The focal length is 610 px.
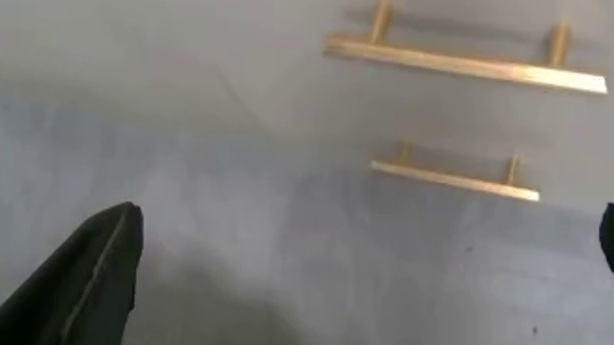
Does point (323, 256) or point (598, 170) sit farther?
point (323, 256)

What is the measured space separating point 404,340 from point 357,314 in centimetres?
6.3

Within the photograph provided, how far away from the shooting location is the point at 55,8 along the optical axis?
40.5 cm

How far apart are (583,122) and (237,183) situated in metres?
0.52

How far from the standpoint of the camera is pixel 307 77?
0.39m

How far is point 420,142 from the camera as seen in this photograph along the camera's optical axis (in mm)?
436

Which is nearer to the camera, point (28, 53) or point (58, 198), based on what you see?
point (28, 53)

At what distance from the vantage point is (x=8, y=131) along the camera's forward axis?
0.91 meters

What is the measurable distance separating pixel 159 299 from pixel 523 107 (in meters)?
0.57

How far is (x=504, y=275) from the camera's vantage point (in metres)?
0.69

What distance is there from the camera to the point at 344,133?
1.482ft

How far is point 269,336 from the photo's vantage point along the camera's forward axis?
0.73 m

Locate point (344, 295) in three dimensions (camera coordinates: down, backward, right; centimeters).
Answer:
(15.0, -72.2, 4.5)

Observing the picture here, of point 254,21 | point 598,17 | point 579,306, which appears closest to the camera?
point 598,17

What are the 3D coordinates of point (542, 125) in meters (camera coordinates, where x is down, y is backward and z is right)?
(-0.027, -0.363, 0.141)

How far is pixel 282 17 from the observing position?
33.2cm

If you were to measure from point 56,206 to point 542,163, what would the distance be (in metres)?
0.68

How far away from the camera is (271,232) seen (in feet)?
2.52

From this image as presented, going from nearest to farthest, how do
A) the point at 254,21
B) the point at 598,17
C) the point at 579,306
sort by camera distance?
the point at 598,17 < the point at 254,21 < the point at 579,306

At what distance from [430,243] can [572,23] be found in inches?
18.78

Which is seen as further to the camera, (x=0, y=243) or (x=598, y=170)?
(x=0, y=243)

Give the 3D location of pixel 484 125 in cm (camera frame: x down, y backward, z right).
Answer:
(-2.9, -38.5, 11.2)

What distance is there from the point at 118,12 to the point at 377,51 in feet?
0.55
